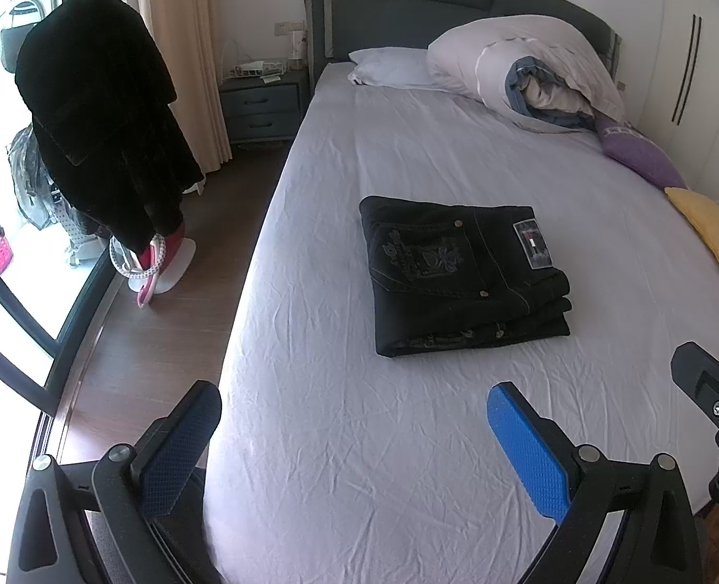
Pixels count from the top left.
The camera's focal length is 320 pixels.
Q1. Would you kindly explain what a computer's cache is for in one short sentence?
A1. A cache keeps frequently used data close at hand so that it can be accessed more quickly.

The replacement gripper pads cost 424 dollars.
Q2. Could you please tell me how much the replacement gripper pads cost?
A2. 424 dollars

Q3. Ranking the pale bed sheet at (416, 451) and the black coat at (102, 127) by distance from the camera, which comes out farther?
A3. the black coat

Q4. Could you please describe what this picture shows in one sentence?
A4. The picture shows a bedroom where a folded black garment lies on a pale-sheeted bed, with gripper jaws in the foreground and a dark fluffy garment hanging on the left.

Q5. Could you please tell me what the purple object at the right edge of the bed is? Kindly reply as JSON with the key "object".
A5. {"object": "pillow"}

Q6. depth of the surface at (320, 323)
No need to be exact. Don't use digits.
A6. forty-one centimetres

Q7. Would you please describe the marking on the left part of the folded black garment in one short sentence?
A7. It has a decorative design that stands out faintly against the dark fabric.

